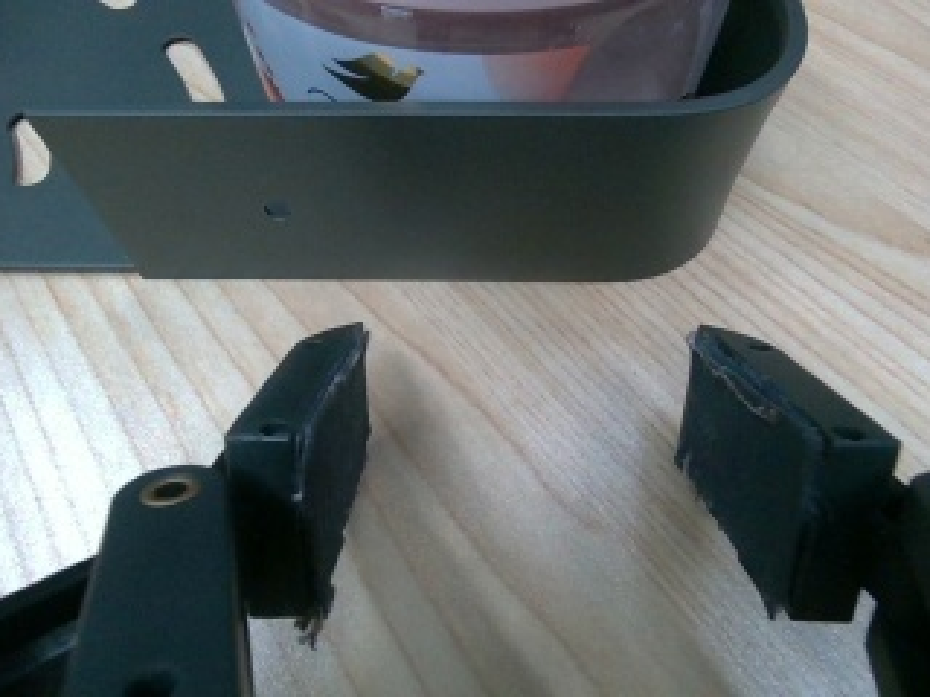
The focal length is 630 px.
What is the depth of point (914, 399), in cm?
11.3
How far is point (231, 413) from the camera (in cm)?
11.2
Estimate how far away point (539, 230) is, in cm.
11.3
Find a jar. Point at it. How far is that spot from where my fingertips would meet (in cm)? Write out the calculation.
Where the fingertips would meet: pixel (514, 384), depth ≈ 11.2 cm
Jar: pixel (344, 50), depth ≈ 9.2 cm
Forward = object depth − fingertip depth = 9.2 − 11.2 = -2.0 cm
Right of the fingertips ≈ -2.6 cm
Down from the fingertips ≈ -5.0 cm
Total distance = √(forward² + right² + down²) = √((-2.0)² + (-2.6)² + (-5.0)²) = 6.0 cm
